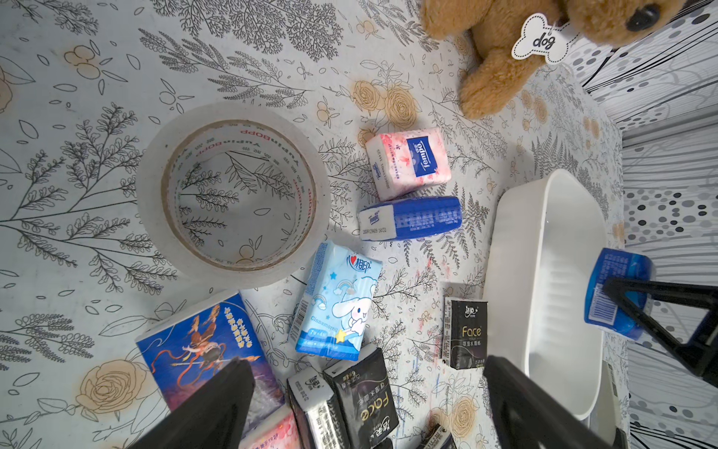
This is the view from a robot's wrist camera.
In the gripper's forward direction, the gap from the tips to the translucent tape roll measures 4.4 inches.
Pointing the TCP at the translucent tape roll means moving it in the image up.
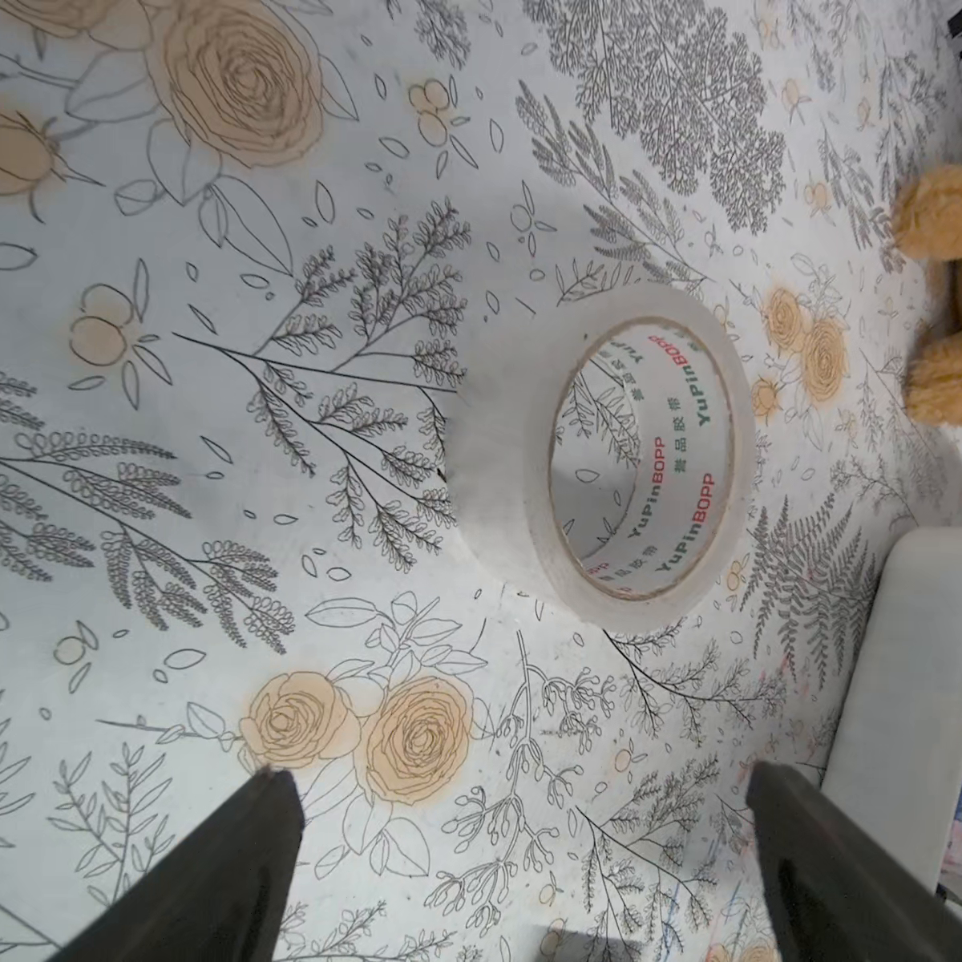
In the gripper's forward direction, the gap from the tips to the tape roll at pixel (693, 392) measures 4.7 inches.
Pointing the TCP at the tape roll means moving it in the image up.
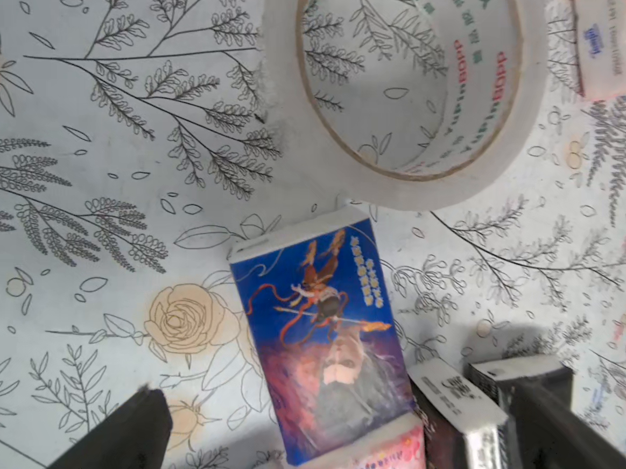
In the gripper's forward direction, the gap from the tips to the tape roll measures 4.4 inches.
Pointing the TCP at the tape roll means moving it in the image up.
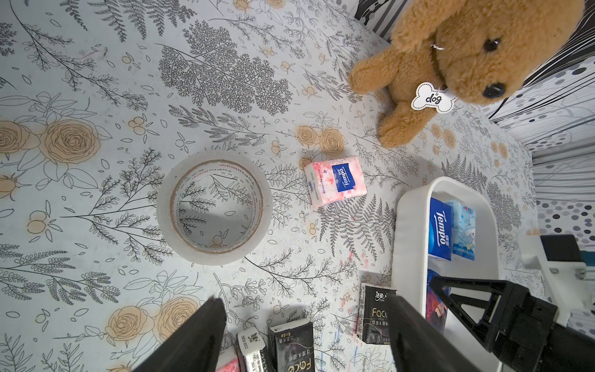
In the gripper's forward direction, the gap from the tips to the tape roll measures 5.5 inches.
